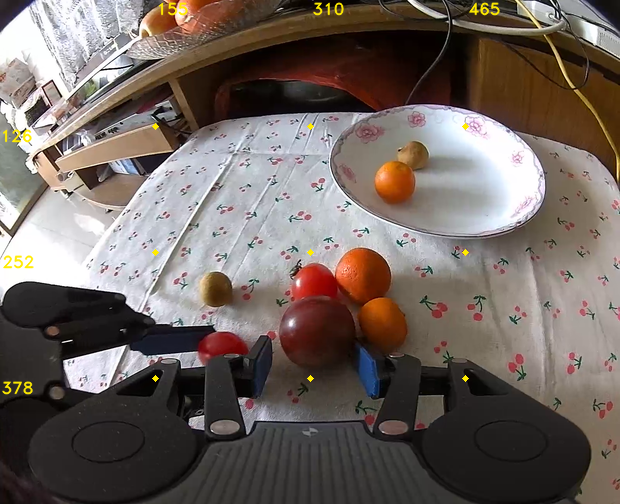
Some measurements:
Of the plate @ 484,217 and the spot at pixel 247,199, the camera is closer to the plate @ 484,217.
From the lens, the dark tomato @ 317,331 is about five inches away.
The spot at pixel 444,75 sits twelve inches from the camera.
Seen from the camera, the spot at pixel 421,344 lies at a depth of six inches.
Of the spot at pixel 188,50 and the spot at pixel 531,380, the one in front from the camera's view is the spot at pixel 531,380.
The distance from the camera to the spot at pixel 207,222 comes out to ten inches.
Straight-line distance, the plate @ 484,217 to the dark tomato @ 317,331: six inches.
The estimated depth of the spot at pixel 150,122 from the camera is thirteen inches.
